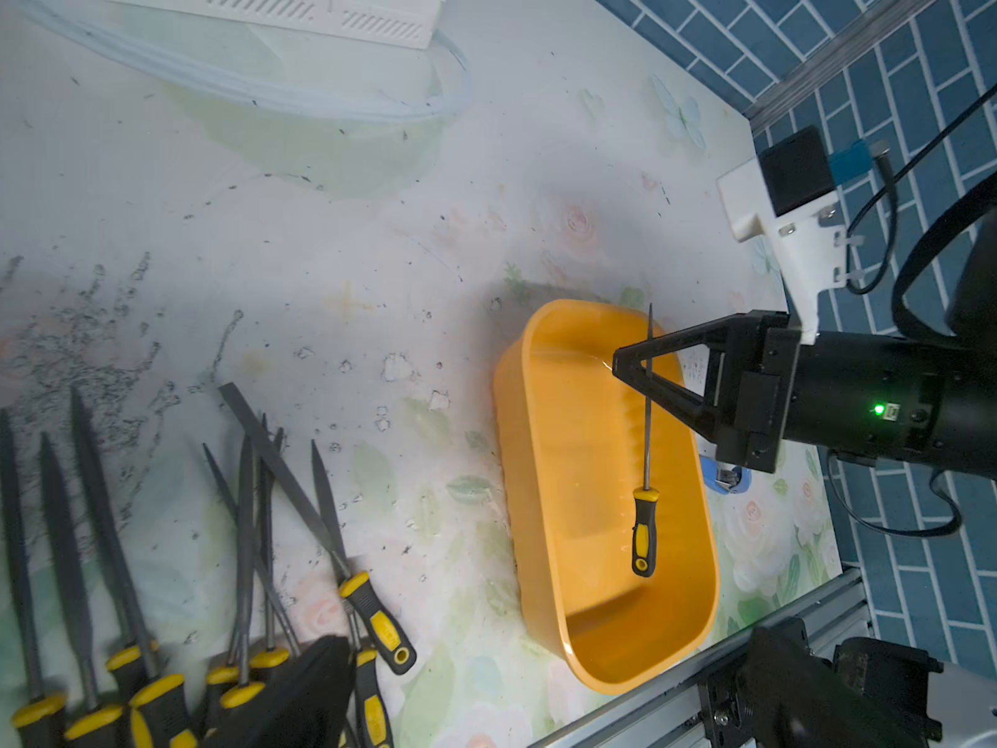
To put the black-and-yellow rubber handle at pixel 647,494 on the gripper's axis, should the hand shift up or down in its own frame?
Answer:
Down
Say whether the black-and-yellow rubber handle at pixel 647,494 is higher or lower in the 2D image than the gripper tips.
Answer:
Higher
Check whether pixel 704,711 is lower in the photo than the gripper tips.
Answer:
Yes
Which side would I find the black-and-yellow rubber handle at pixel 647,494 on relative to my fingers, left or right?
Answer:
Right
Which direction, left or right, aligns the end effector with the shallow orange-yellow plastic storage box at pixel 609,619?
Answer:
Right
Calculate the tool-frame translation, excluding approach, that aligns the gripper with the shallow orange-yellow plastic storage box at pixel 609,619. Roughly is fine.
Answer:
5 centimeters to the right, then 22 centimeters down
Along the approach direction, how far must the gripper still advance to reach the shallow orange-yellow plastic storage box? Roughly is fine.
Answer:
About 16 centimeters
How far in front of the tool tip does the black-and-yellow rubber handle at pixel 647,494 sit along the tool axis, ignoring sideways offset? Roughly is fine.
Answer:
About 17 centimeters
